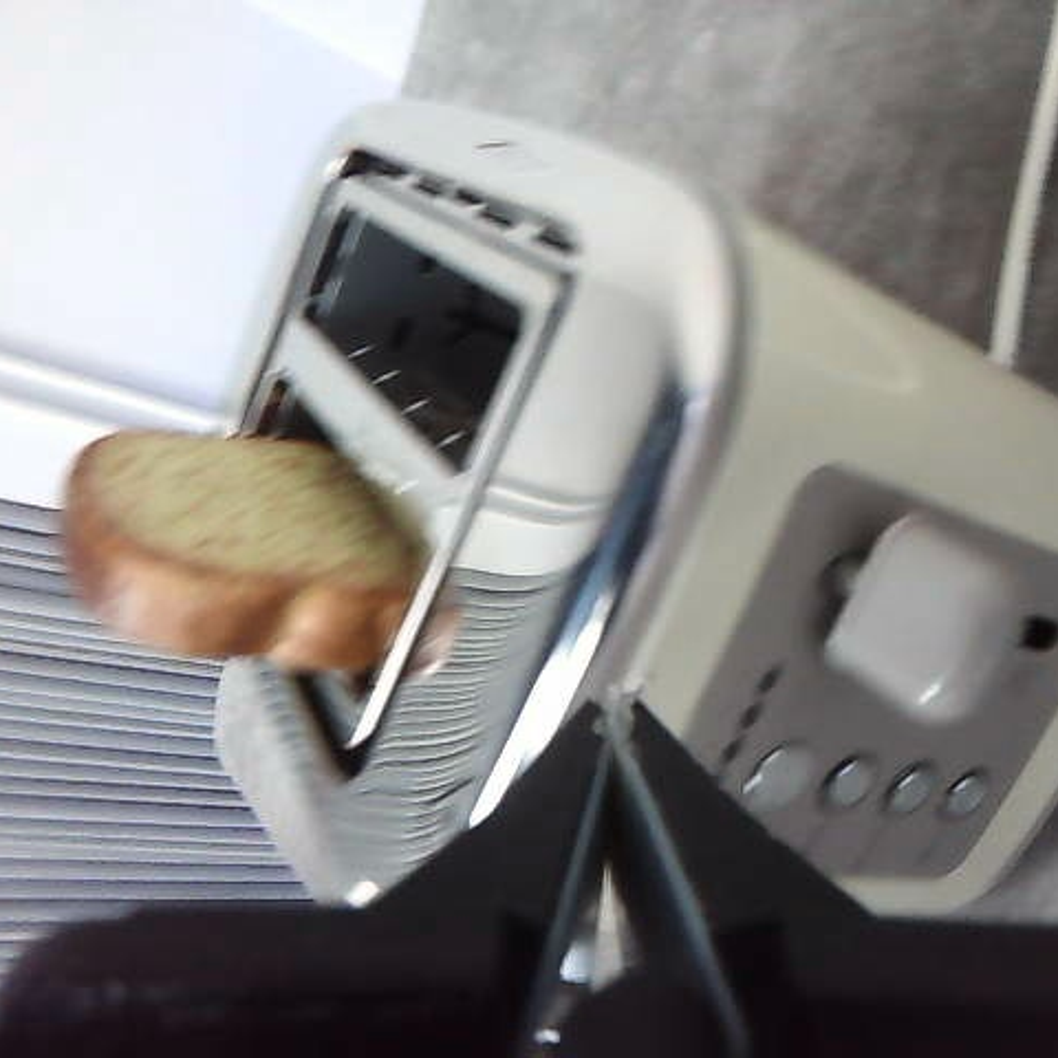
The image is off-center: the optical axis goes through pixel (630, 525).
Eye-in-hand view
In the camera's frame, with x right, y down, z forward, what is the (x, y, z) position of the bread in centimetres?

[-8.6, 0.4, 22.1]

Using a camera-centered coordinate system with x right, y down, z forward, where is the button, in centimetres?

[4.7, 1.5, 16.2]

